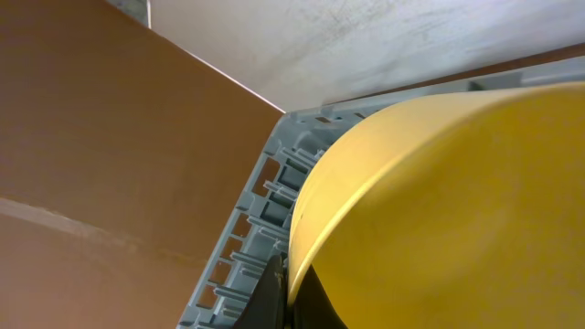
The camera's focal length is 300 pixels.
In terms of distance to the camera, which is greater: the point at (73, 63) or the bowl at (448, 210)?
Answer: The point at (73, 63)
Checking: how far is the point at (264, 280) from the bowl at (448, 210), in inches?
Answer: 3.9 inches
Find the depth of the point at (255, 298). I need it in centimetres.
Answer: 6.6 centimetres
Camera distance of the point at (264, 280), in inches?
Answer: 3.0 inches
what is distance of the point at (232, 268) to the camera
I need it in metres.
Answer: 0.466 metres
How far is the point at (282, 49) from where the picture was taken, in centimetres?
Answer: 47.0 centimetres
